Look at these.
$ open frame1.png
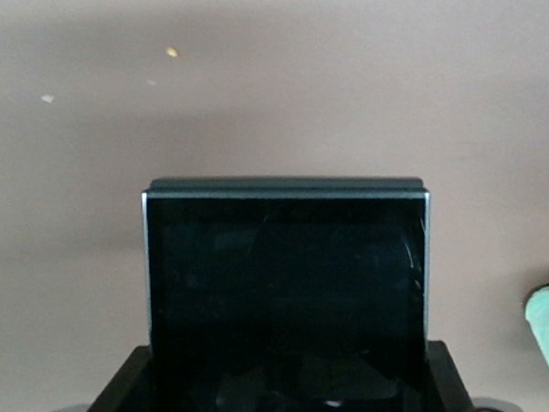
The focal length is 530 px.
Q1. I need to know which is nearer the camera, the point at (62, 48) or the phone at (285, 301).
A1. phone at (285, 301)

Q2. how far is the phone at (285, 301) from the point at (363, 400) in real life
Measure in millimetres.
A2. 33

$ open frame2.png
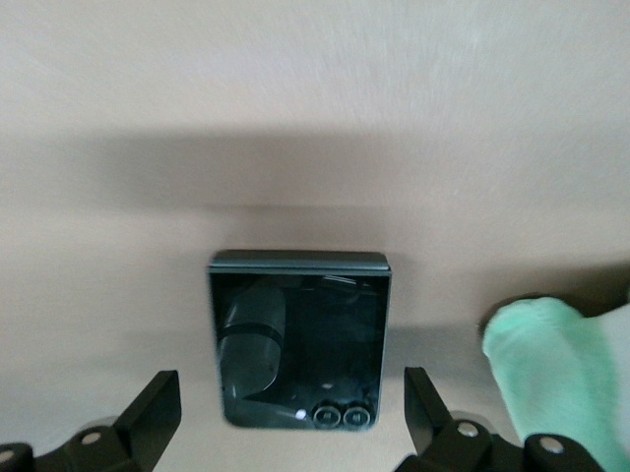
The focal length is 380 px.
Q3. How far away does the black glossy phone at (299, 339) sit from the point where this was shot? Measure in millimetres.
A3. 158

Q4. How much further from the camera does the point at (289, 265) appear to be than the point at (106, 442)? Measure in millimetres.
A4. 47

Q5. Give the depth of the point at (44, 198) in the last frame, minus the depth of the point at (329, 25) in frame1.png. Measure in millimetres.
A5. -152

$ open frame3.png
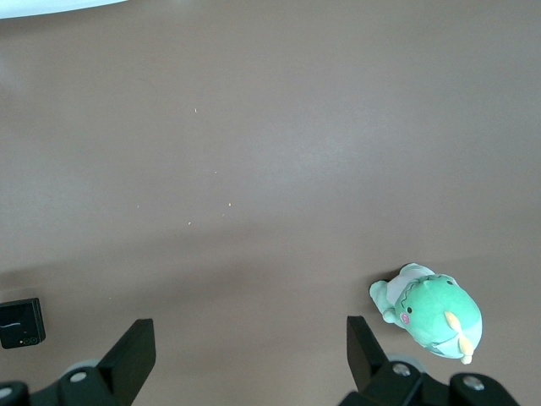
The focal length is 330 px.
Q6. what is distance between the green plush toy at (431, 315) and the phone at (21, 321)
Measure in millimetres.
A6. 692

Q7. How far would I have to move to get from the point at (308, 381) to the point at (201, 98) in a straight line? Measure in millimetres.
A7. 559

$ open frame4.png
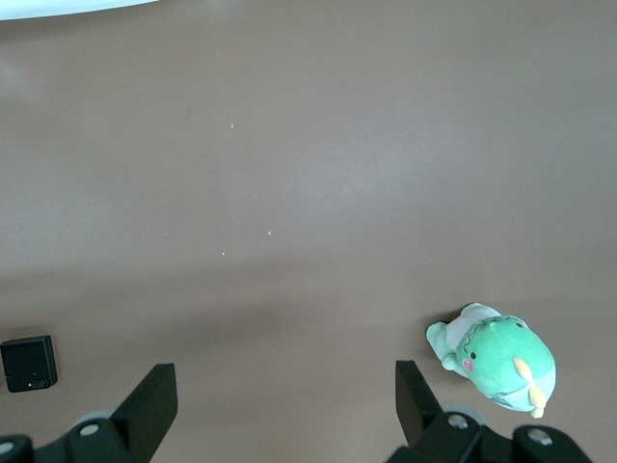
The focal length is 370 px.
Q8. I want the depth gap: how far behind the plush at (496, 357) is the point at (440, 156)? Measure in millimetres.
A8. 156

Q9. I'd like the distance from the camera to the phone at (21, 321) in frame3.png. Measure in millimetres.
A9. 593

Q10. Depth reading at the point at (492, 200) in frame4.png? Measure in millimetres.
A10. 592

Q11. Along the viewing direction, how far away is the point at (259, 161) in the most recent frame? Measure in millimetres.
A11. 589

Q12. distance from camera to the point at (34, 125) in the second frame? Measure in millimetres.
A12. 143

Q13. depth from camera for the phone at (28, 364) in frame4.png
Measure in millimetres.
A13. 596

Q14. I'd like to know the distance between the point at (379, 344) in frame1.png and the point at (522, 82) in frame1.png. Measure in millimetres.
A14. 247

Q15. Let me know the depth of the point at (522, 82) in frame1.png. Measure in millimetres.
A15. 314

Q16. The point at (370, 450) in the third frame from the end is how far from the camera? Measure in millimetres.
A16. 193

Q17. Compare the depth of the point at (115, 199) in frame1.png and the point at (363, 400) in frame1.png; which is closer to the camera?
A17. point at (363, 400) in frame1.png

